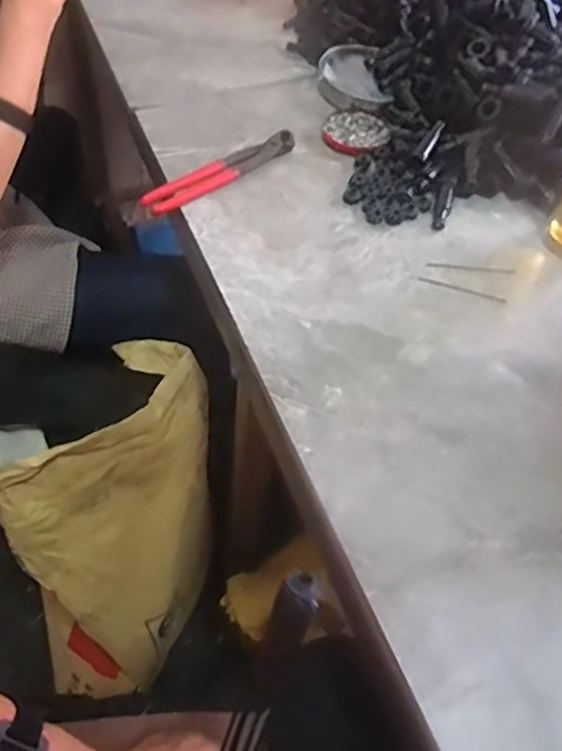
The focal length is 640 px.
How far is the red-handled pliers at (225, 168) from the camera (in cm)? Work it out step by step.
Opposite edges: (144, 209), (294, 137)
True size across the line of sight ≈ 18.9 cm
Size in pixels = √((294 − 144)² + (209 − 137)²) = 166 px
Distance = focal length × true size / size in pixels = 640 × 18.9 / 166 = 72.9 cm
